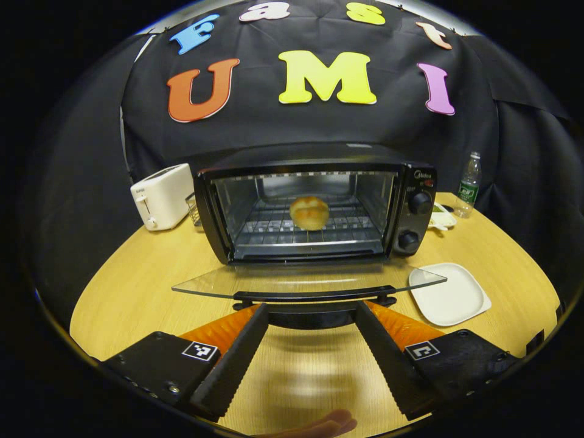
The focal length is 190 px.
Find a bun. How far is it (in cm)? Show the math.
Position in the image: (309, 213)
Edge pixels: (289, 213), (328, 213)
Apparent size = 328 - 289 = 39 px
Actual size ~ 6.6 cm
Depth = focal length * actual size / apparent size = 190 * 6.6 / 39 = 32.2 cm
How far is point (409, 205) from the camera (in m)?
0.252
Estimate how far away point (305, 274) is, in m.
0.319
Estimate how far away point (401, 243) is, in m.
0.291
